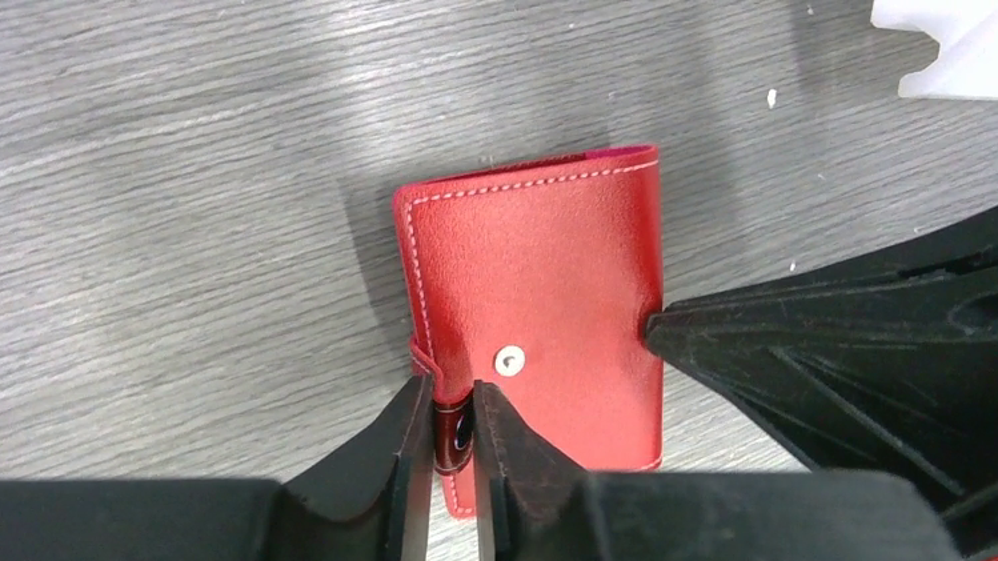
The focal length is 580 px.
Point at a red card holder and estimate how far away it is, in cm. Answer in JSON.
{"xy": [537, 285], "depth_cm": 16.0}
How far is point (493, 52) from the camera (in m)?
0.163
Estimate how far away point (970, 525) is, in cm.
12.0
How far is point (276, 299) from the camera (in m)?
0.163
